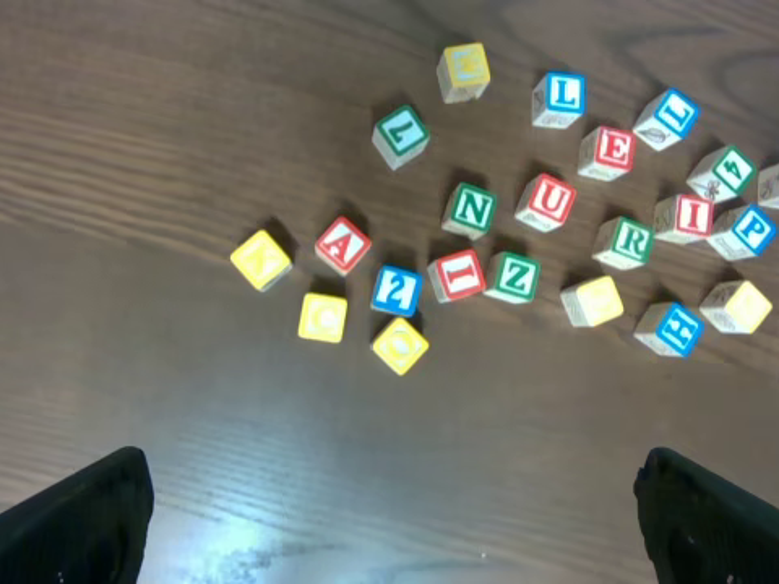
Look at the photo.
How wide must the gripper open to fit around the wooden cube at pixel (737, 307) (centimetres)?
It measures about 4 cm.

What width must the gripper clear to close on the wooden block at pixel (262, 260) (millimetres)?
I'd put it at 31 mm.

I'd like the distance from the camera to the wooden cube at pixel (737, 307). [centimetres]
Maybe 40 cm.

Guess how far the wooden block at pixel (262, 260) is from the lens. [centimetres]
Depth: 36 cm.

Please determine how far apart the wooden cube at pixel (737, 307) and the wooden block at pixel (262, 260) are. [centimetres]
About 36 cm, straight-line.

